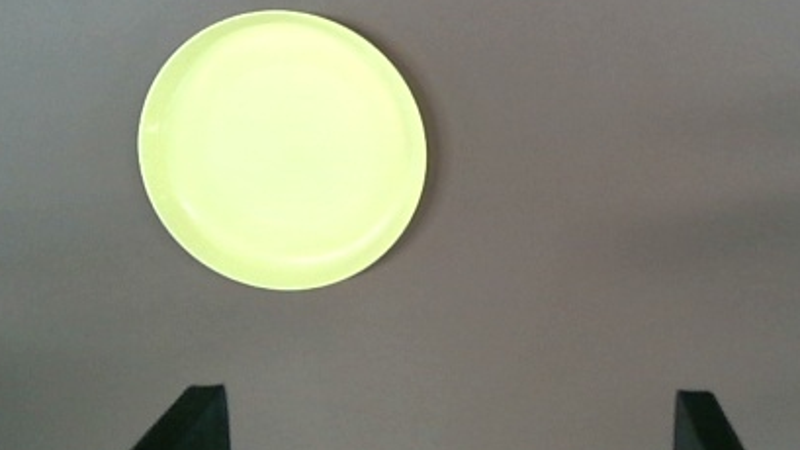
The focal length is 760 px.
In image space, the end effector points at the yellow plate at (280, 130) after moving up.
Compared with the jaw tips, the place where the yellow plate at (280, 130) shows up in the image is higher.
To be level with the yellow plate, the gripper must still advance 0.34 meters.
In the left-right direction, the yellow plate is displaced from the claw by 0.14 meters left.
